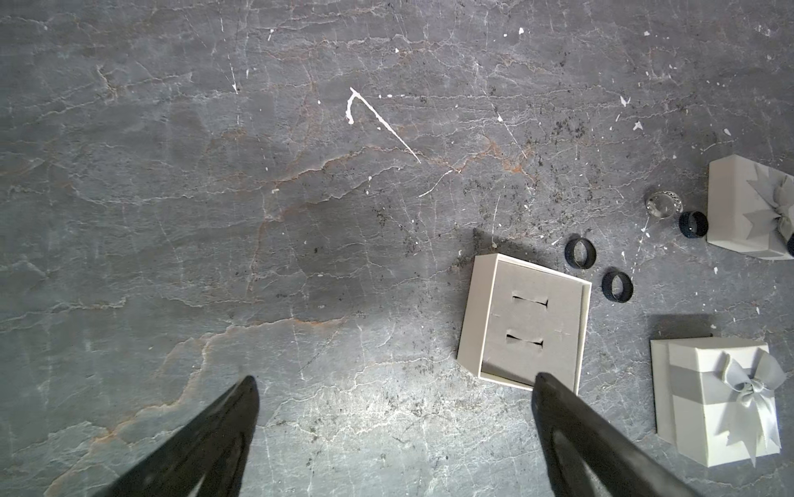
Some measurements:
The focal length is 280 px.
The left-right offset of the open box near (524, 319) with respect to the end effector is 8.5 centimeters right.
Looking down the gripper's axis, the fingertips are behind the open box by 7.8 centimeters.
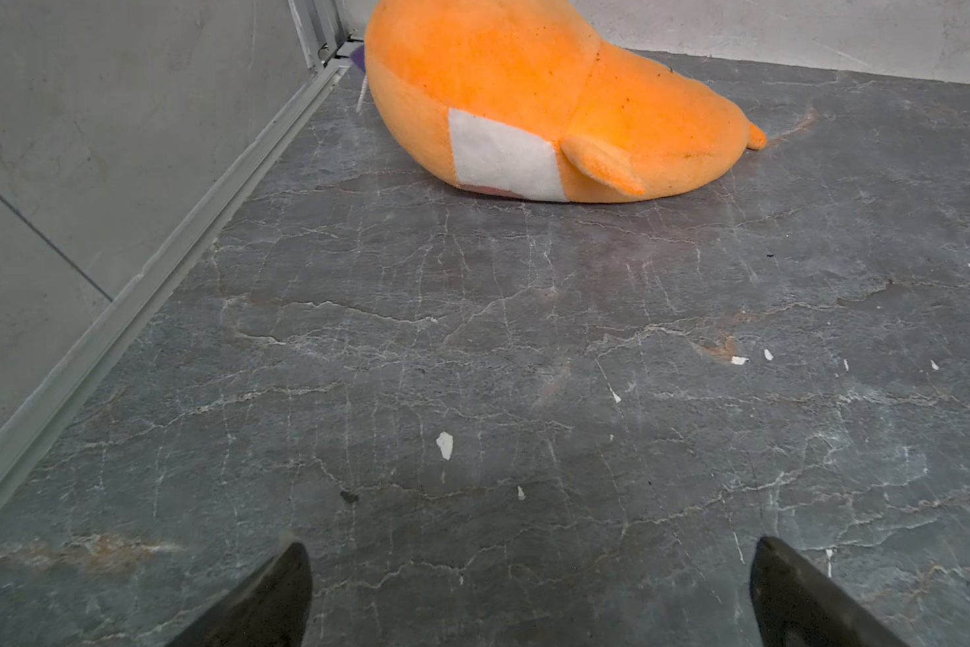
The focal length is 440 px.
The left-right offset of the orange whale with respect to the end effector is 0.3 centimeters right.
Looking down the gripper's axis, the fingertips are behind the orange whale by 15.5 centimeters.
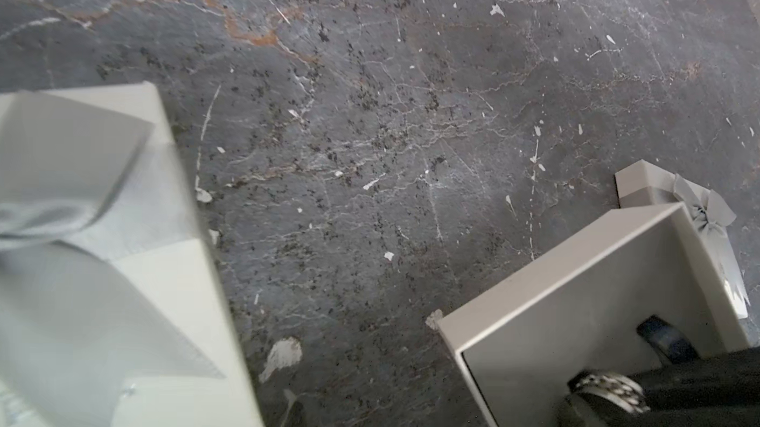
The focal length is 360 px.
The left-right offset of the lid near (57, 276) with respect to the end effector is 6.3 centimeters left.
